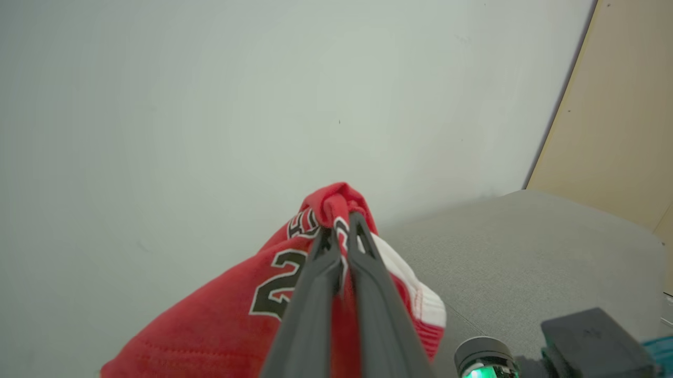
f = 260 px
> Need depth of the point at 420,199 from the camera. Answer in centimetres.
88.5
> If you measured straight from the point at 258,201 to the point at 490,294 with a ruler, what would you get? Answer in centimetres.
47.7
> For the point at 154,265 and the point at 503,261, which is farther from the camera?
point at 503,261
